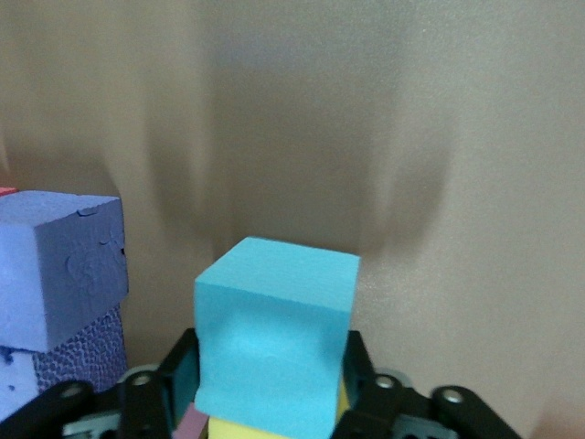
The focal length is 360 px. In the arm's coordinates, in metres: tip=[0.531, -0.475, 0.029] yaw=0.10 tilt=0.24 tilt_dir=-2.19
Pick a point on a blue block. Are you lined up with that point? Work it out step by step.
Blue block: at (274, 337)
Where the gripper would land: (273, 357)
Error right in the image: about 0.007 m
Error up in the image: about 0.028 m
Image right, in the arm's axes = (cos(yaw), sin(yaw)) = (cos(0.10), sin(0.10)) = (0.995, 0.100)
Image up, in the arm's axes = (-sin(yaw), cos(yaw)) = (-0.100, 0.995)
Move = error right * image right + error up * image up = 0.007 * (0.995, 0.100) + 0.028 * (-0.100, 0.995) = (0.004, 0.029) m
Target = tip + move = (0.531, -0.475) + (0.004, 0.029) = (0.535, -0.446) m
Distance to move = sqrt(0.004^2 + 0.029^2) = 0.029 m
Lined up (within 0.02 m)? 0.029 >= 0.02, so no
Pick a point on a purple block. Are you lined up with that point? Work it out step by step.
Purple block: at (56, 275)
Where the gripper would land: (273, 357)
Error right in the image: about -0.094 m
Error up in the image: about 0.042 m
Image right, in the arm's axes = (cos(yaw), sin(yaw)) = (cos(0.10), sin(0.10)) = (0.995, 0.100)
Image up, in the arm's axes = (-sin(yaw), cos(yaw)) = (-0.100, 0.995)
Move = error right * image right + error up * image up = -0.094 * (0.995, 0.100) + 0.042 * (-0.100, 0.995) = (-0.098, 0.032) m
Target = tip + move = (0.531, -0.475) + (-0.098, 0.032) = (0.433, -0.443) m
Distance to move = sqrt((-0.098)^2 + 0.032^2) = 0.103 m
Lined up (within 0.02 m)? 0.103 >= 0.02, so no
